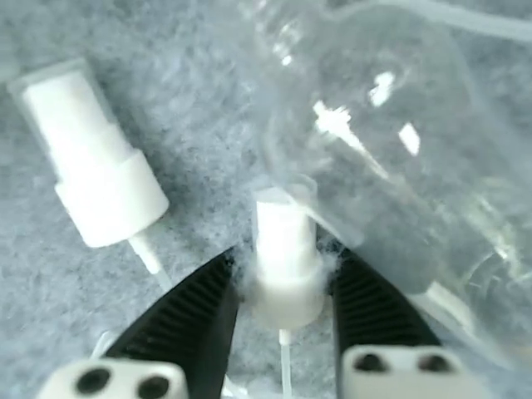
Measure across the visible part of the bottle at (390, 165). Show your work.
Physical size ≈ 5.4 cm
Endpoints: (330, 231), (470, 79)
Size in pixels = sqrt((470 - 330)^2 + (231 - 79)^2) = 207 px
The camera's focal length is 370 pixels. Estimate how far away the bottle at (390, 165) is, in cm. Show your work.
Depth = focal length * physical size / size in pixels = 370 * 5.4 / 207 = 9.7 cm
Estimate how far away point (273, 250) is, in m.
0.108
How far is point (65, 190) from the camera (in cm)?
9.0
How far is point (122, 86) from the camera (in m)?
0.096
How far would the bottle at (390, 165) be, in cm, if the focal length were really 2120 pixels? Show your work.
Depth = focal length * physical size / size in pixels = 2120 * 5.4 / 207 = 55.3 cm
